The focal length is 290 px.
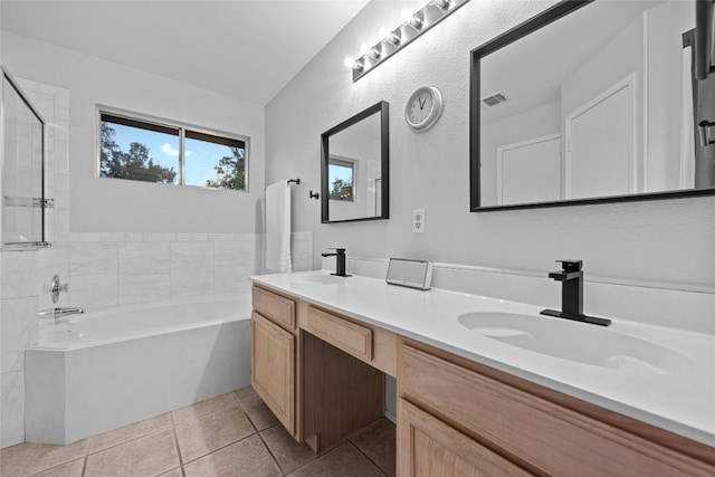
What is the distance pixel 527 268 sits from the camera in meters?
1.04

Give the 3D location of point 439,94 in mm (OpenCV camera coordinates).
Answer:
(369, -648, 1318)

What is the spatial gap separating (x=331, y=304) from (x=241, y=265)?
218 cm

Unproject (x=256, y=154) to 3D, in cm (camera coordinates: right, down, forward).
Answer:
(-106, -88, 307)

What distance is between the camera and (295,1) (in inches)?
69.2

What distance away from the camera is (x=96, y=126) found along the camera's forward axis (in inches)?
92.5

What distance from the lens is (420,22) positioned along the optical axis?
4.58 ft

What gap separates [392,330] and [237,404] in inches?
61.5

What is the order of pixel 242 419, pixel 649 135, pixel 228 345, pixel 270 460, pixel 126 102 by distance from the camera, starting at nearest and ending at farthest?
1. pixel 649 135
2. pixel 270 460
3. pixel 242 419
4. pixel 228 345
5. pixel 126 102

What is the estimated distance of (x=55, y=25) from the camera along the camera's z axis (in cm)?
192

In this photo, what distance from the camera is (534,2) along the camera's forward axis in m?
1.02

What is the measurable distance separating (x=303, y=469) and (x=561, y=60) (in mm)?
1888

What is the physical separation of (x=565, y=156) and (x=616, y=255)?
0.33m

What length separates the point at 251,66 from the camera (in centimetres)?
240

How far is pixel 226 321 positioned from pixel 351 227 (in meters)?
1.09

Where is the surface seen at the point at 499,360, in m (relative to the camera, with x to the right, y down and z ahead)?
(0.27, 0.23, 0.55)

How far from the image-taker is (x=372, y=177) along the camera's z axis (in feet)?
5.51

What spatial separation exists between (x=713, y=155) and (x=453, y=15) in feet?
3.48

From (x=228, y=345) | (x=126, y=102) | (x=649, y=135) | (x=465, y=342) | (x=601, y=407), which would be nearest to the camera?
(x=601, y=407)

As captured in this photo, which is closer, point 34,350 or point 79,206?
point 34,350

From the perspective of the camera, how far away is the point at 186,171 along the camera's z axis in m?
2.74

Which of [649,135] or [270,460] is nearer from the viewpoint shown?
[649,135]

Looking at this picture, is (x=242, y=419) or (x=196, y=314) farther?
(x=196, y=314)
